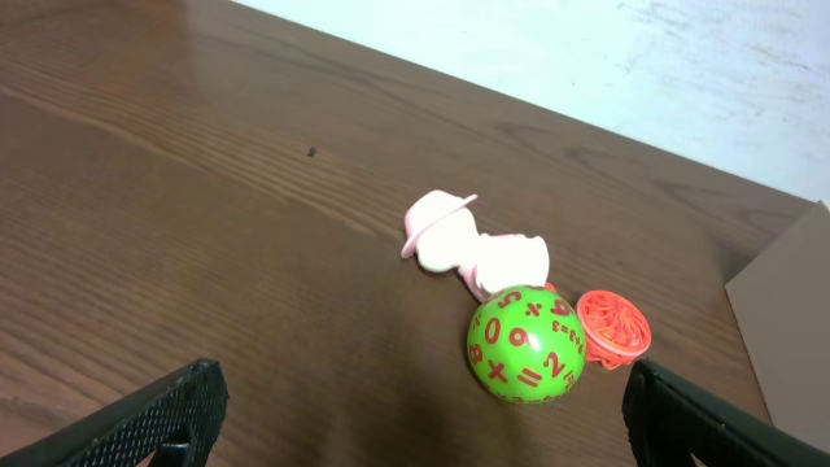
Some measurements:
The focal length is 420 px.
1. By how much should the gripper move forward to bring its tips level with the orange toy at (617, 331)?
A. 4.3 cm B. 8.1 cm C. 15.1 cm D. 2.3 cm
C
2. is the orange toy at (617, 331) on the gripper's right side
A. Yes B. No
A
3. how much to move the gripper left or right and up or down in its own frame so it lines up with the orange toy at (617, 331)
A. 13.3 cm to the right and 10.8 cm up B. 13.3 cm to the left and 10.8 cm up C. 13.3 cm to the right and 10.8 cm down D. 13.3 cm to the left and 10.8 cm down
C
